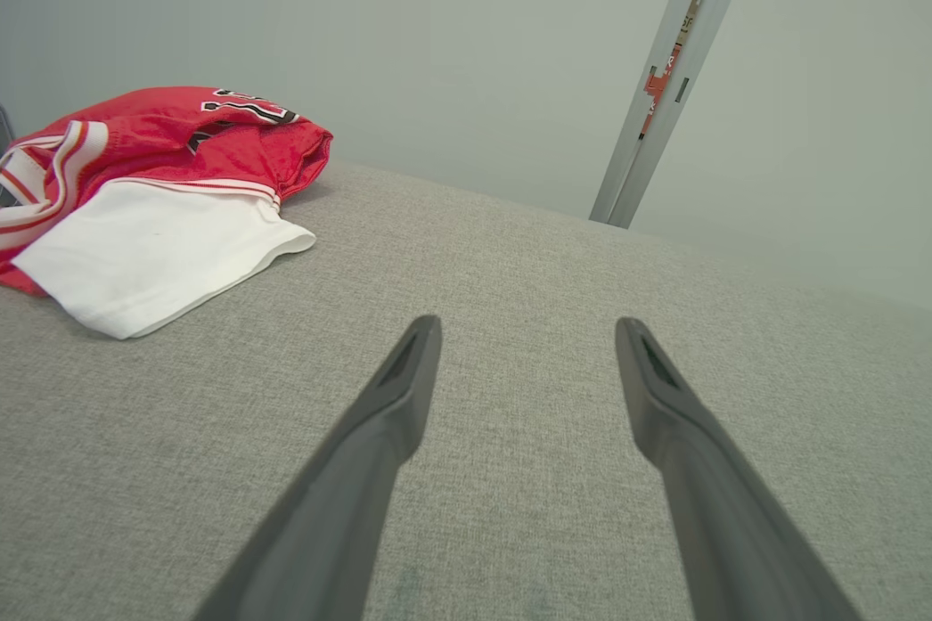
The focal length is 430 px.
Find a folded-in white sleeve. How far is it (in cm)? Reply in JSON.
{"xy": [156, 246], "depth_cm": 23.0}
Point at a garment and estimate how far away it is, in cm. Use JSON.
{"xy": [152, 179], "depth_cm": 25.8}
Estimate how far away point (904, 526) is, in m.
0.222
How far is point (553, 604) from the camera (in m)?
0.161
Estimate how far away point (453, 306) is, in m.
0.270
